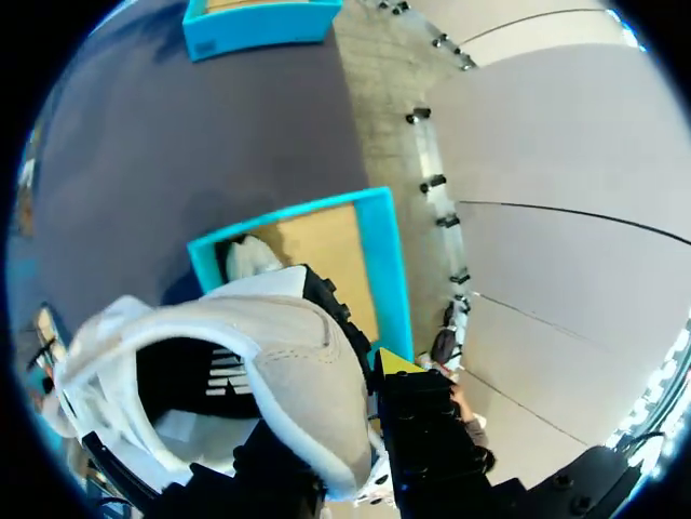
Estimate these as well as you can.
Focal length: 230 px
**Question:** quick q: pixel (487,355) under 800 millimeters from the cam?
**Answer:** no

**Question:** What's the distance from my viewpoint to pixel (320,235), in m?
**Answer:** 0.443 meters

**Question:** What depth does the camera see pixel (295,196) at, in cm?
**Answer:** 41.2 centimeters

